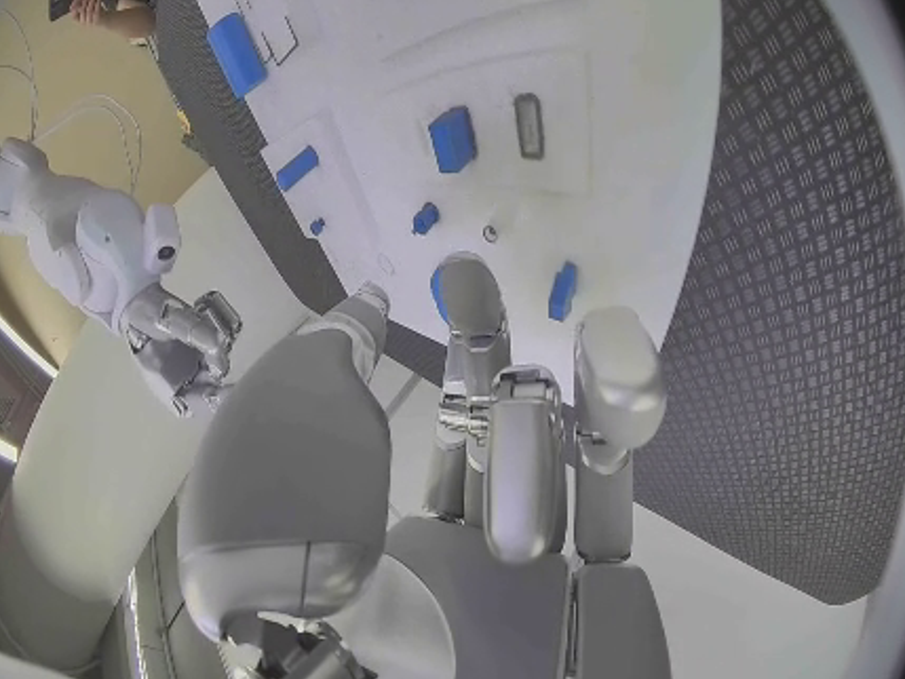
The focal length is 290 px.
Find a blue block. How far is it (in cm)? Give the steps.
Position in the image: (454, 142)
Edges: (446, 112), (461, 169)
Apparent span = √((461 - 446)² + (169 - 112)²) = 59 px
Physical span ≈ 2.3 cm
Depth = focal length × physical span / apparent span = 290 × 2.3 / 59 = 11.3 cm
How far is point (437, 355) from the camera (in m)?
0.368
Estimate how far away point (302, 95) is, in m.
0.186
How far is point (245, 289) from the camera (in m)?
1.432
